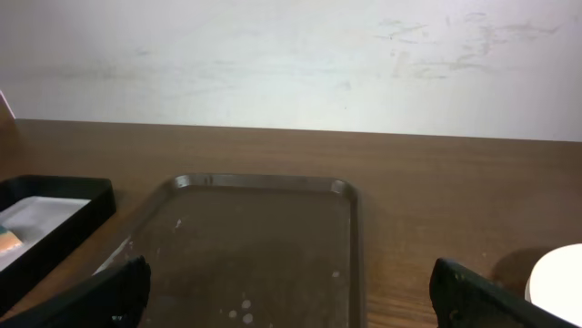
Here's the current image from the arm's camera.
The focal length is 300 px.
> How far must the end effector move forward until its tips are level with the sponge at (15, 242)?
21.4 cm.
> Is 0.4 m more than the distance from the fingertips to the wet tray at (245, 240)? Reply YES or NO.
YES.
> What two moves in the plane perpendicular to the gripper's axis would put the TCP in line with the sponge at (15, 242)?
Left: 34.0 cm, down: 16.9 cm.
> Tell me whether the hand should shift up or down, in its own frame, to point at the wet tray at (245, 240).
Down.
